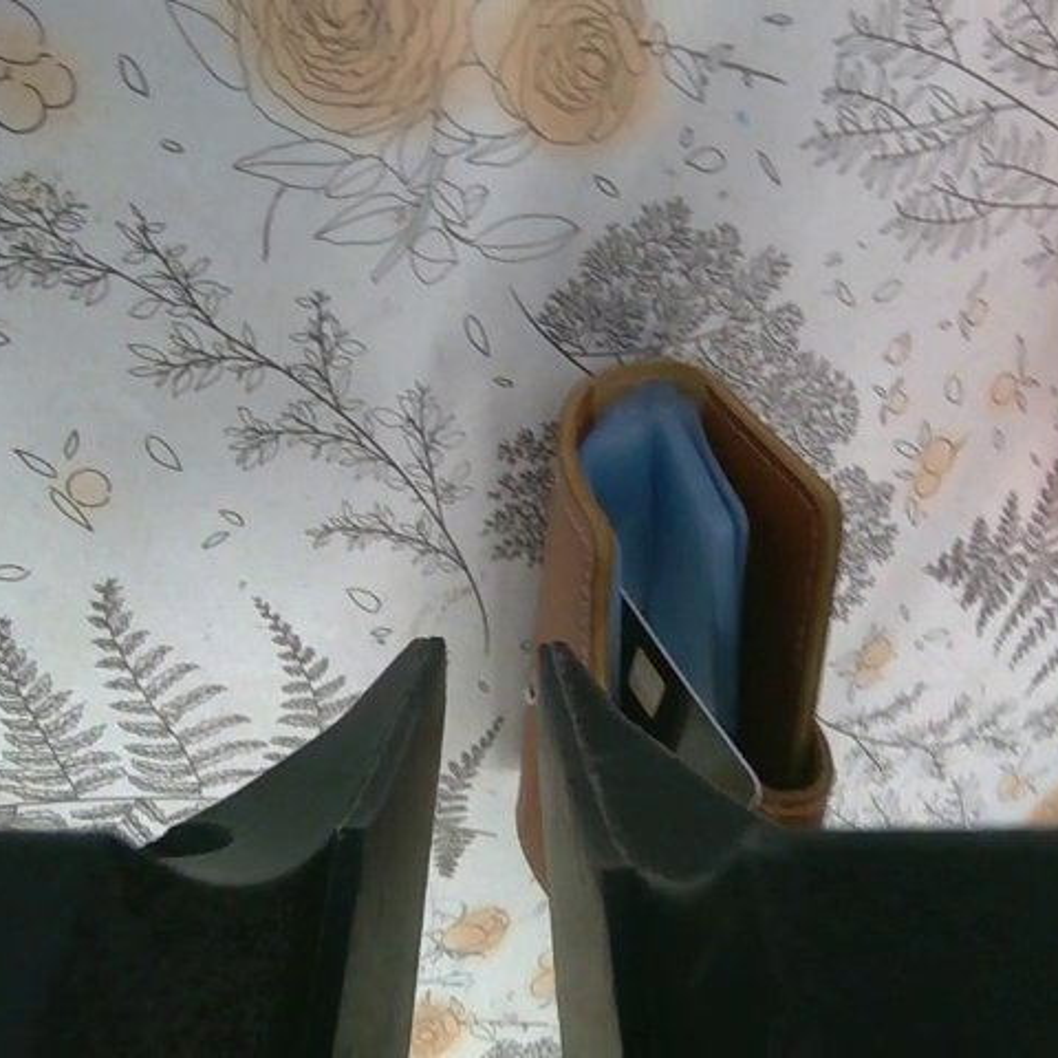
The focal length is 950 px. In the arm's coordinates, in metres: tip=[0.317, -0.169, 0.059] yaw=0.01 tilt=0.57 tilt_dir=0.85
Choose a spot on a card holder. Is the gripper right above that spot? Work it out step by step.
Card holder: pixel (770, 486)
Where the gripper would land: (391, 522)
Gap right in the picture ≈ 0.045 m
Gap up in the picture ≈ 0.025 m
Picture right, in the arm's axes = (cos(yaw), sin(yaw)) = (cos(0.01), sin(0.01)) = (1.000, 0.010)
Picture up, in the arm's axes = (-sin(yaw), cos(yaw)) = (-0.010, 1.000)
Move = gap right × picture right + gap up × picture up = 0.045 × (1.000, 0.010) + 0.025 × (-0.010, 1.000) = (0.045, 0.025) m
New position = tip + move = (0.317, -0.169) + (0.045, 0.025) = (0.362, -0.144) m
Distance to move = √(0.045² + 0.025²) = 0.051 m
Lined up (within 0.02 m)? 0.051 ≥ 0.02, so no
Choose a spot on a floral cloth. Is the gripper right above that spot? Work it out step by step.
Floral cloth: pixel (100, 303)
Where the gripper would land: (391, 522)
Gap right in the picture ≈ -0.047 m
Gap up in the picture ≈ 0.049 m
Picture right, in the arm's axes = (cos(yaw), sin(yaw)) = (cos(0.01), sin(0.01)) = (1.000, 0.010)
Picture up, in the arm's axes = (-sin(yaw), cos(yaw)) = (-0.010, 1.000)
Move = gap right × picture right + gap up × picture up = -0.047 × (1.000, 0.010) + 0.049 × (-0.010, 1.000) = (-0.047, 0.049) m
New position = tip + move = (0.317, -0.169) + (-0.047, 0.049) = (0.270, -0.120) m
Distance to move = √((-0.047)² + 0.049²) = 0.068 m
Lined up (within 0.02 m)? 0.068 ≥ 0.02, so no
